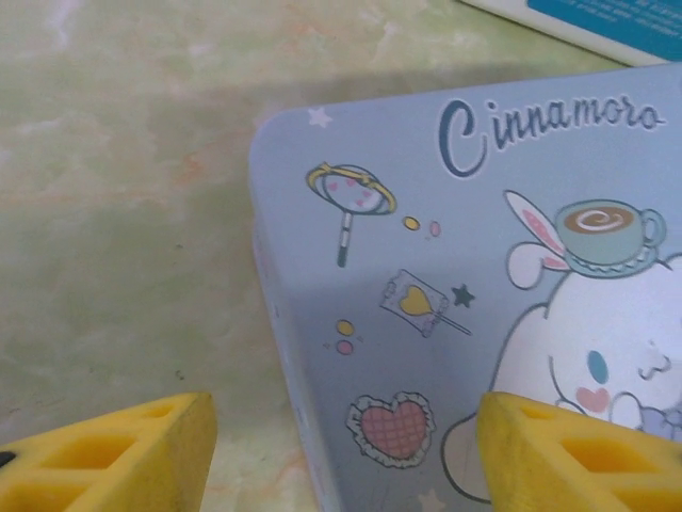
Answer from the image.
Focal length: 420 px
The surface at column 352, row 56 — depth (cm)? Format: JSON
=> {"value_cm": 20.6}
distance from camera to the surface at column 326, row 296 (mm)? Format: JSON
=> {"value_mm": 96}
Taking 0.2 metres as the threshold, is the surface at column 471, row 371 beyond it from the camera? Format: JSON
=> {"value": false}
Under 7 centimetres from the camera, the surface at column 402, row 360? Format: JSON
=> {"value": false}
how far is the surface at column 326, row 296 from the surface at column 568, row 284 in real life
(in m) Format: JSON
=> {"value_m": 0.065}
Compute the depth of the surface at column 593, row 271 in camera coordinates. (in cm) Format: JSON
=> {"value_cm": 11.3}
